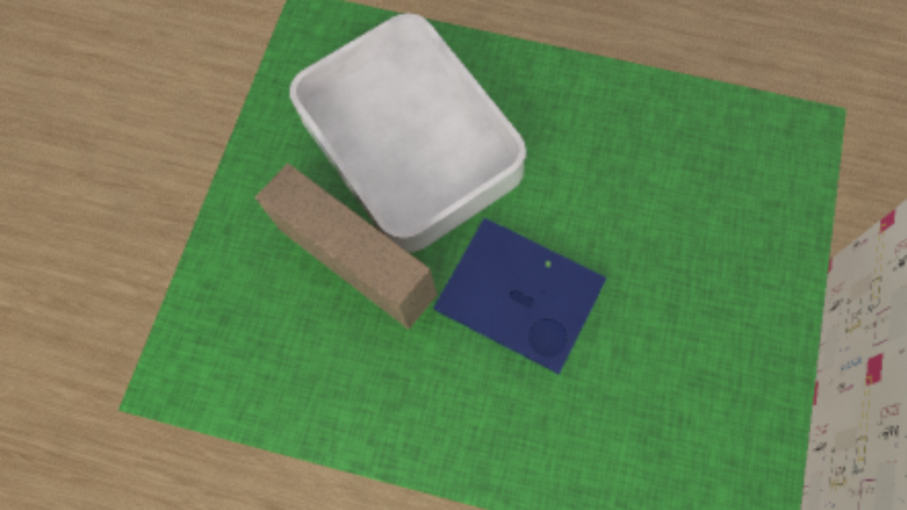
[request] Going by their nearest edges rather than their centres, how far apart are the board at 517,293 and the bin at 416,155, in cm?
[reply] 1.4
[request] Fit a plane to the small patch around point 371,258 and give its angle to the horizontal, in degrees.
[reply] 0
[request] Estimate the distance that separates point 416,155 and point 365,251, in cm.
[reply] 18.8
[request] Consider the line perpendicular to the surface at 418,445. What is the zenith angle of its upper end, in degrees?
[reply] 0
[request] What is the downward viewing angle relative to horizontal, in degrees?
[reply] 72
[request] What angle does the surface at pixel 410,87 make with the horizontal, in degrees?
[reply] 0
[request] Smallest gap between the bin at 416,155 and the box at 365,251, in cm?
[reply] 1.3
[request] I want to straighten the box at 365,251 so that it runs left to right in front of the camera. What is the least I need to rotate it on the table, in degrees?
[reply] 38
